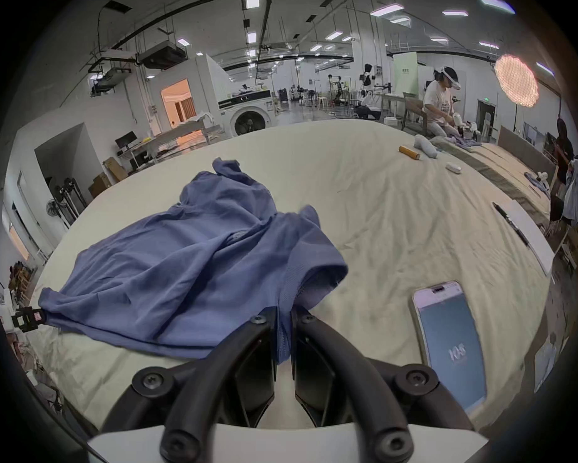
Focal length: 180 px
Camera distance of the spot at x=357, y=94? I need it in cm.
approx. 527.0 centimetres

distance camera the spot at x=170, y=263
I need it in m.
approx. 0.149 metres

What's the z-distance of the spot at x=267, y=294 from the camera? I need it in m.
approx. 0.133 metres

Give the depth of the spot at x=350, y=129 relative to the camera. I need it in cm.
approx. 67.2 centimetres

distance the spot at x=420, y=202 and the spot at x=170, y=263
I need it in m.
approx. 0.378 metres

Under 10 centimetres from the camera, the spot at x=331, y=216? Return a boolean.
false

